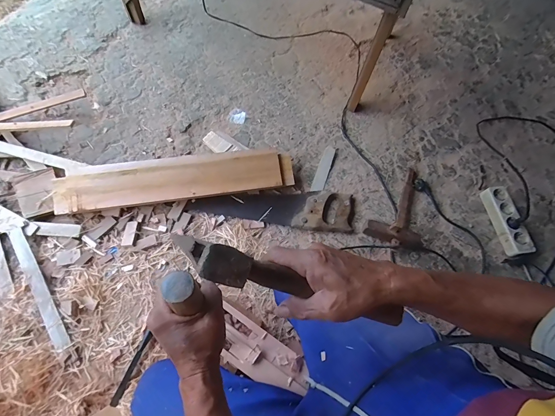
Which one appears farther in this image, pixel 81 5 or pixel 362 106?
pixel 81 5

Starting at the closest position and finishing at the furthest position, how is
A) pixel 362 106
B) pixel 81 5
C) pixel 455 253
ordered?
pixel 455 253 < pixel 362 106 < pixel 81 5

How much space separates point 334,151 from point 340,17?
2.131ft

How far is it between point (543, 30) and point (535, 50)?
0.640 ft

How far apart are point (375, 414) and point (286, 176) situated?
599 mm

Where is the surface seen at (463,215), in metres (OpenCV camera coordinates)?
(0.549, 0.021, 0.856)

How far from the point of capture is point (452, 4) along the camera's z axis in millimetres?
1225

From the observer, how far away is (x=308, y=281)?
30.3 centimetres

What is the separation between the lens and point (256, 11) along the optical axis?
3.854ft

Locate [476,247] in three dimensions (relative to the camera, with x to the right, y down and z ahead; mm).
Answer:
(556, 111, 813)

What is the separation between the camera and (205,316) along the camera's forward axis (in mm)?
329

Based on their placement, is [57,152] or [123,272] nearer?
[123,272]

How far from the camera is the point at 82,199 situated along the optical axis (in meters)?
0.73

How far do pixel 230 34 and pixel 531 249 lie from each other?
1.19 m

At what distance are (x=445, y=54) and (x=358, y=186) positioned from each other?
70.2cm

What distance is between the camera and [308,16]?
3.730ft

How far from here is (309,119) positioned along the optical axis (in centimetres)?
96.1

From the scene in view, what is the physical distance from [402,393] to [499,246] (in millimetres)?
685

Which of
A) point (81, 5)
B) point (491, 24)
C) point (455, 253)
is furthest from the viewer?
point (491, 24)

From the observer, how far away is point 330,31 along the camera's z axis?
109.7cm

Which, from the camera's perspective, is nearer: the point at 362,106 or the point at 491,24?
the point at 362,106

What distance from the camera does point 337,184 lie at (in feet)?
2.85

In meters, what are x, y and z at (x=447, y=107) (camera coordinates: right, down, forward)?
(0.606, -0.357, 1.034)
